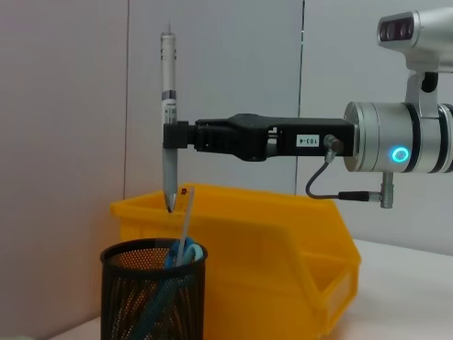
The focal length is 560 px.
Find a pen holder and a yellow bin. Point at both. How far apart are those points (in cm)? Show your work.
Pen holder: at (152, 300), depth ≈ 41.5 cm
Yellow bin: at (282, 262), depth ≈ 48.3 cm
Gap in the image plane ≈ 9.6 cm
Depth gap = 48.3 - 41.5 = 6.8 cm
Straight-line distance = sqrt(gap in the image plane^2 + depth gap^2) = sqrt(9.6^2 + 6.8^2) = 11.8 cm
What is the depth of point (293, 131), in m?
0.471
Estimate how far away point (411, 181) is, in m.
0.882
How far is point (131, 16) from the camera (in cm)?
59.4
